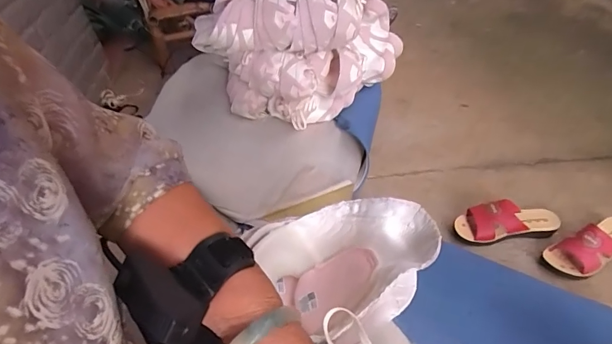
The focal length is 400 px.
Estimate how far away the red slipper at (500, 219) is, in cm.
89.9
